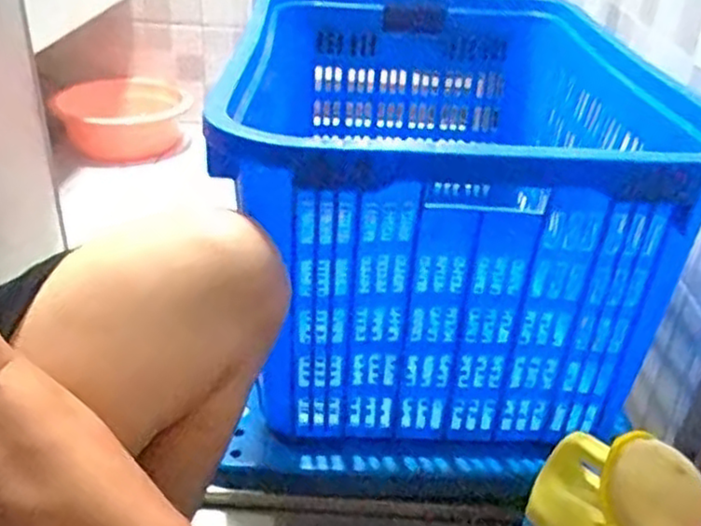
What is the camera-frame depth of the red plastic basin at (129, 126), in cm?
187.1
